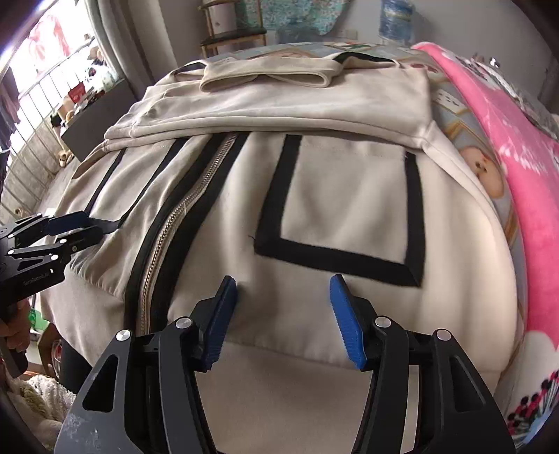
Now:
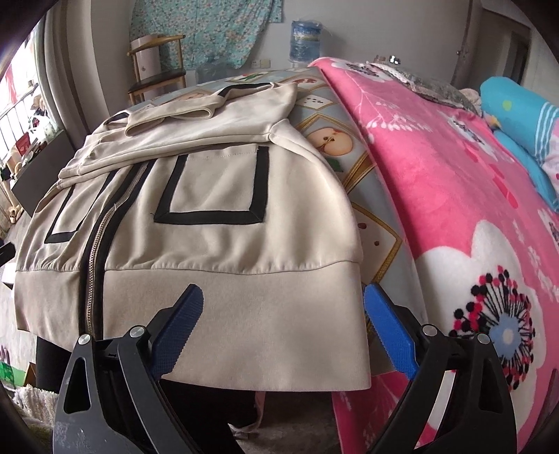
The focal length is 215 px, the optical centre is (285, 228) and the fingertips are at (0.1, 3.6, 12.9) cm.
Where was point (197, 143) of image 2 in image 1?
[320, 123]
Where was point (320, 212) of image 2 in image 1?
[485, 286]
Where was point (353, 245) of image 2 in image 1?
[512, 345]
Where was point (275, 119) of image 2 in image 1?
[425, 118]
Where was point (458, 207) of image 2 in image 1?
out of view
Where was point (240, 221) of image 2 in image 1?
[391, 278]
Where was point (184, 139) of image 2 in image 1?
[298, 113]
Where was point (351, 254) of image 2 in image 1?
[508, 359]
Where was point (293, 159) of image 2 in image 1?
[452, 189]
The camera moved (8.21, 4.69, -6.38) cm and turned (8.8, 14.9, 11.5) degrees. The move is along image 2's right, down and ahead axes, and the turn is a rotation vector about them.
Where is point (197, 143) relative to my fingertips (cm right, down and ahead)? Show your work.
Same point in image 1: (320, 123)
Lens distortion: too large to triangulate
Estimated depth ≈ 24.5 cm
Right of the camera ≈ -11.3 cm
Down from the camera ≈ -11.1 cm
From the fingertips = (right, down, depth) − fingertips = (-11.3, -11.1, 24.5) − (0.1, 3.6, 12.9) = (-11.4, -14.7, 11.6) cm
Between the fingers? no
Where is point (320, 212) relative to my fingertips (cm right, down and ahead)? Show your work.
Same point in image 1: (485, 286)
Lens distortion: too large to triangulate
Estimated depth ≈ 17.7 cm
Right of the camera = (x − centre x) × depth ÷ focal length = (320 − 285) × 17.7 ÷ 215 = 2.9 cm
Down from the camera = (y − centre y) × depth ÷ focal length = (212 − 228) × 17.7 ÷ 215 = -1.3 cm
From the fingertips = (right, down, depth) − fingertips = (2.9, -1.3, 17.7) − (0.1, 3.6, 12.9) = (2.8, -4.9, 4.8) cm
Between the fingers? no
